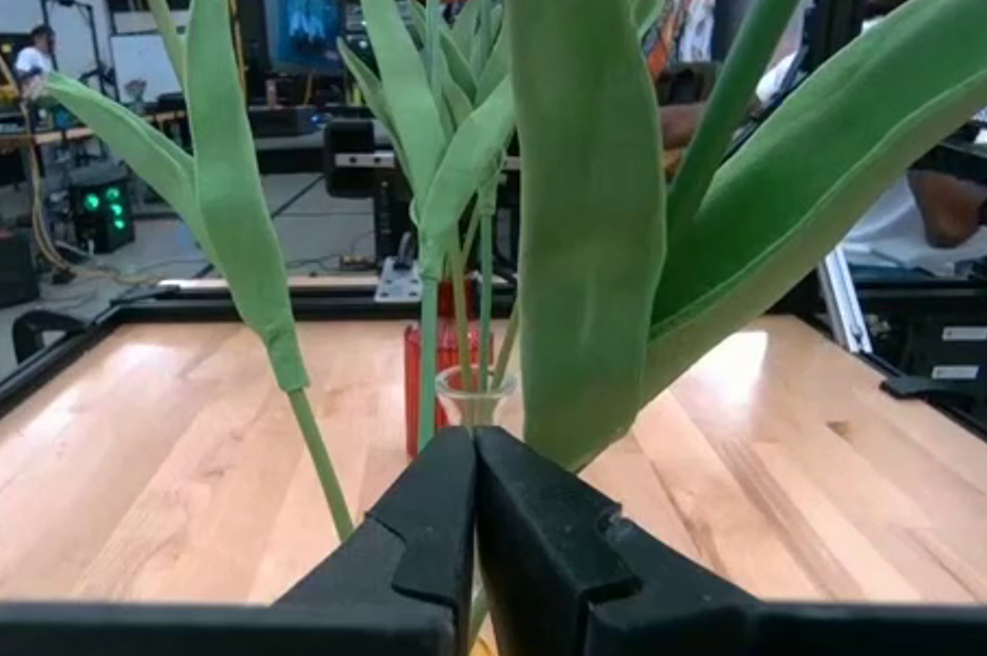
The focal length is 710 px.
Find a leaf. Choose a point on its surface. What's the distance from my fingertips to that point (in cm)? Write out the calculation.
Where the fingertips would meet: at (470, 471), depth ≈ 11.0 cm
Leaf: at (938, 59), depth ≈ 11.2 cm
Ahead = object depth - fingertip depth = 11.2 - 11.0 = 0.2 cm
Right of the fingertips ≈ 7.5 cm
Down from the fingertips ≈ -6.5 cm
Straight-line distance = sqrt(ahead^2 + right^2 + down^2) = sqrt(0.2^2 + 7.5^2 + (-6.5)^2) = 9.9 cm
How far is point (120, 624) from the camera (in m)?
0.035
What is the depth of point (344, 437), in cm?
51.5
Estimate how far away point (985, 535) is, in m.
0.379
